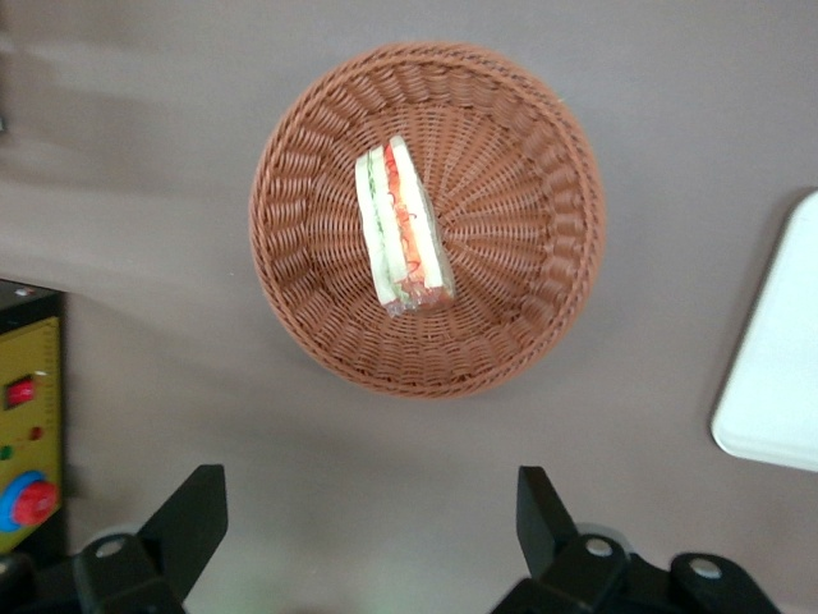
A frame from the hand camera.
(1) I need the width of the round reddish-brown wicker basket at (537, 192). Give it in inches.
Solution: 11.5 inches
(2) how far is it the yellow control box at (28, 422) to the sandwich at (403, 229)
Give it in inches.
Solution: 16.7 inches
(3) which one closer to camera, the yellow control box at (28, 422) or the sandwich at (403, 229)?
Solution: the sandwich
